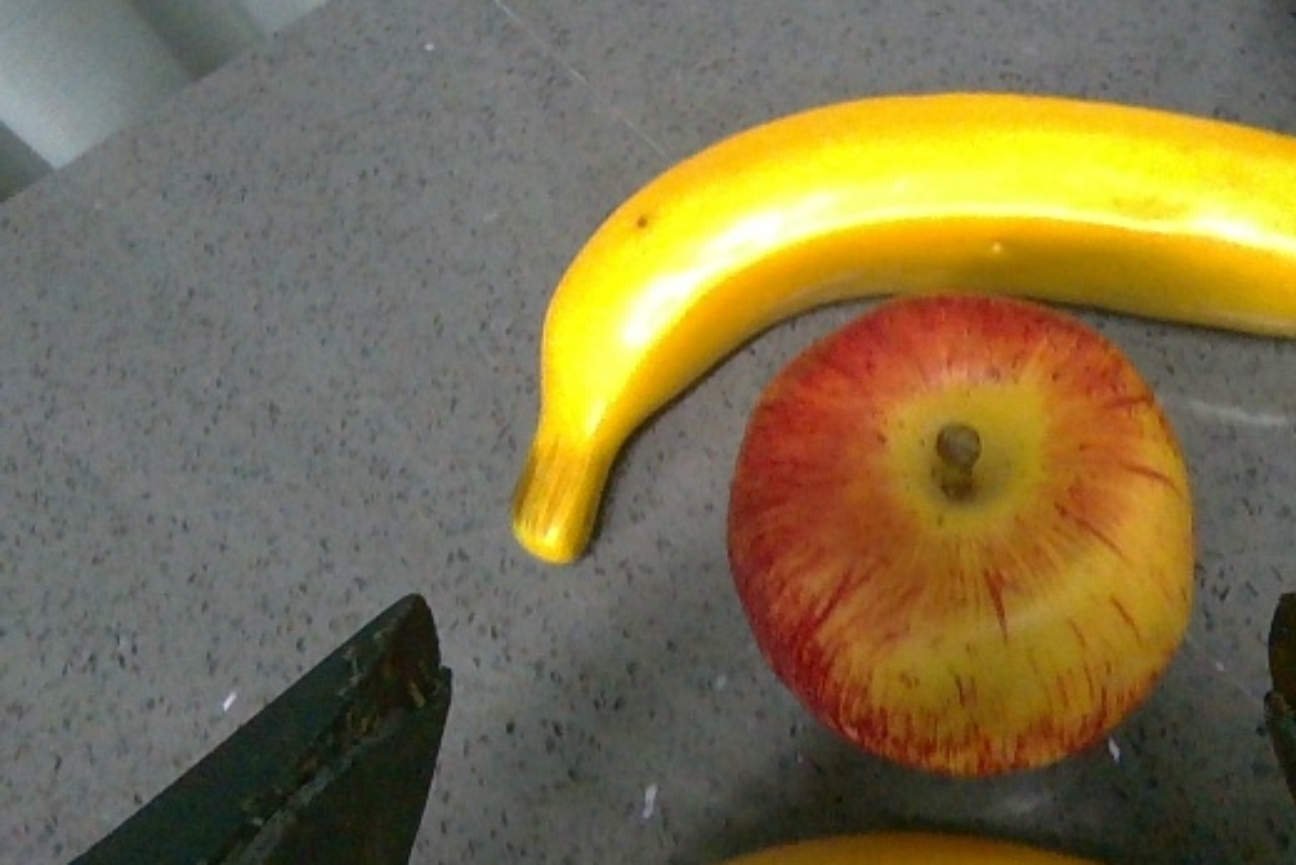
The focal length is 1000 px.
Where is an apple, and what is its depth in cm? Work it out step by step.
Location: (963, 512)
Endpoints: (960, 295), (960, 774)
Span in pixels = 774 − 295 = 479 px
Actual span ≈ 6.9 cm
Depth = focal length × actual span ÷ span in pixels = 1000 × 6.9 ÷ 479 = 14.4 cm
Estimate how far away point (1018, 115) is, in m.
0.20
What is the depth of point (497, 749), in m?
0.19
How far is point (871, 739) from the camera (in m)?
0.14
